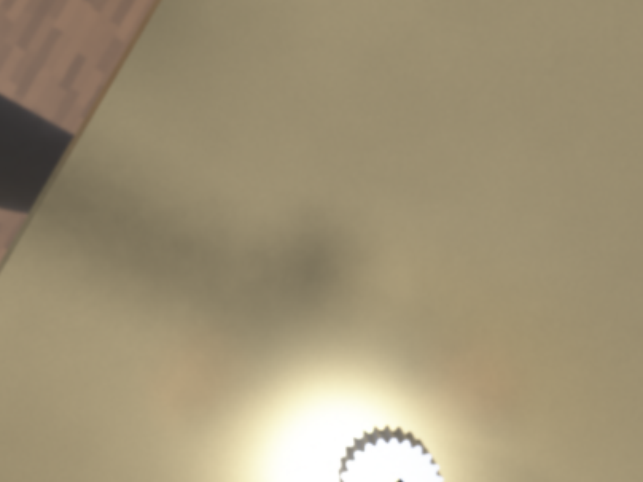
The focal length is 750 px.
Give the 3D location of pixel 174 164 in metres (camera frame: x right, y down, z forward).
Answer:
(-0.031, -0.016, 0.159)

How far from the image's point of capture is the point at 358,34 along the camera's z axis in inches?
6.32

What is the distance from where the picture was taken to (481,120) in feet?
0.525

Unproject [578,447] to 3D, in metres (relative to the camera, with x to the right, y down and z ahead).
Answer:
(0.055, 0.044, 0.157)

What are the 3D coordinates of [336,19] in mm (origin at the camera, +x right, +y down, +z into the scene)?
(3, -46, 161)

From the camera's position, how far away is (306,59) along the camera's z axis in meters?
0.160

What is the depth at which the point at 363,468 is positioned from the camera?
0.143 meters

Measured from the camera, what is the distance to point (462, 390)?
0.517 ft

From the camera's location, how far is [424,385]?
158 mm

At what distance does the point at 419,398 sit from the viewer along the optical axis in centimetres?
15.8

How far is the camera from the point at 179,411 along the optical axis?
15.7cm

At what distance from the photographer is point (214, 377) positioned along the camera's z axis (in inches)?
6.20
